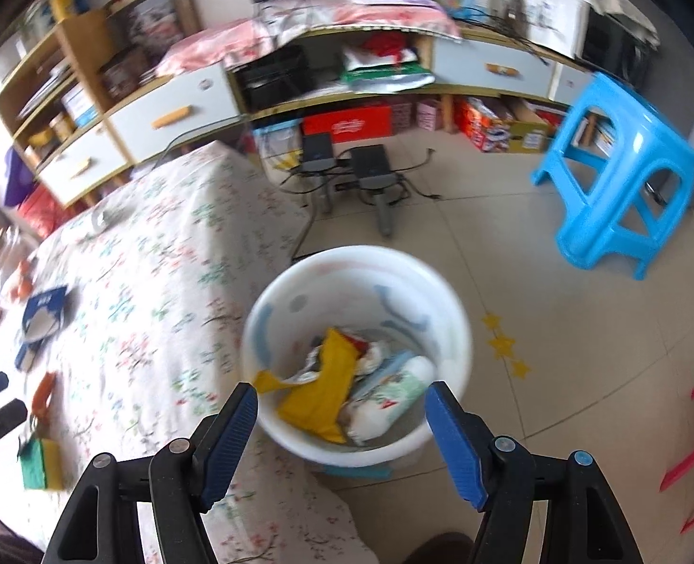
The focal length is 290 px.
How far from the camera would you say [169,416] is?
0.619 ft

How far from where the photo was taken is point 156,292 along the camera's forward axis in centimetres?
25.7

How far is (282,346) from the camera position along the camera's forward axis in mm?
288

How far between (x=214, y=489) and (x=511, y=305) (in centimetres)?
63.4

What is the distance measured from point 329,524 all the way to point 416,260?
1.022 ft

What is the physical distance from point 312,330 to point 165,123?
0.74 meters

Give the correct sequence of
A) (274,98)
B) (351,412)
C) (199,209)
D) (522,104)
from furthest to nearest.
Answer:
(522,104) → (274,98) → (199,209) → (351,412)

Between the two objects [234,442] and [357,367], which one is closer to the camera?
[234,442]

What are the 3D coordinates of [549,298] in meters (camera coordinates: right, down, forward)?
(0.464, 0.027, 0.557)

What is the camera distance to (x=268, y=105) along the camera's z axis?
69.4cm

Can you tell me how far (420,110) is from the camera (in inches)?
34.69

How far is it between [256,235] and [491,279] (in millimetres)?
490

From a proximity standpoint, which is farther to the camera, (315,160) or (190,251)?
(315,160)

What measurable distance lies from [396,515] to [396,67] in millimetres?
1050

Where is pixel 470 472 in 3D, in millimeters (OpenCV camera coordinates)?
(35, 51, 63)

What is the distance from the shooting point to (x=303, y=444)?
0.19 m

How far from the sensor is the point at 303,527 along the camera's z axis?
20.7 centimetres

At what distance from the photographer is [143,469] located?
5.6 cm

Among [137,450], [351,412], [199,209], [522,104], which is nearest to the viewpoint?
[137,450]

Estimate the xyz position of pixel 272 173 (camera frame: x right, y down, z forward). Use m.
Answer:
(-0.224, -0.334, 0.830)

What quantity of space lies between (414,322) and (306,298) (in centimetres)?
12.3

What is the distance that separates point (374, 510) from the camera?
1.250 feet

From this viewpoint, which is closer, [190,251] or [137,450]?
[137,450]
